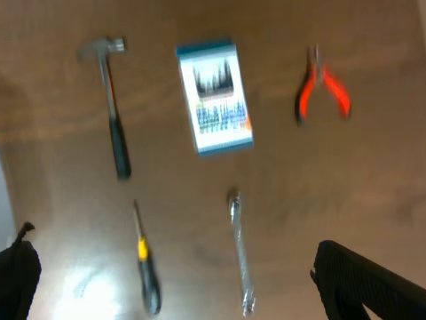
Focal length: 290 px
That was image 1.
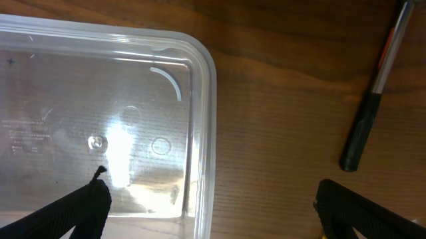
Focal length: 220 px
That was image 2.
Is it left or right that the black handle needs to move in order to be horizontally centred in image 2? left
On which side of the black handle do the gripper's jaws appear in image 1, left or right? right
